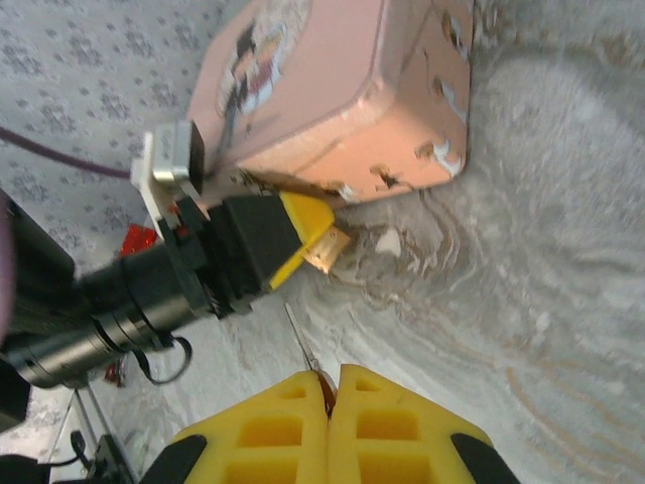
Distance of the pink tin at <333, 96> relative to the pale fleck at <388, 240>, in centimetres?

Around 10.3 centimetres.

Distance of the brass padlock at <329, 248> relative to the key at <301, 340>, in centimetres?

Around 7.5 centimetres.

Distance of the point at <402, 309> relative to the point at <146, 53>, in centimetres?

Around 66.8 centimetres.

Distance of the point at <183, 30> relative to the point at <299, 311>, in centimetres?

Around 63.9 centimetres.

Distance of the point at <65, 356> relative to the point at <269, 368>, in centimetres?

Around 14.1 centimetres.

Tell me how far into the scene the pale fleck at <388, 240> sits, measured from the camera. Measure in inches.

10.2 inches or so.

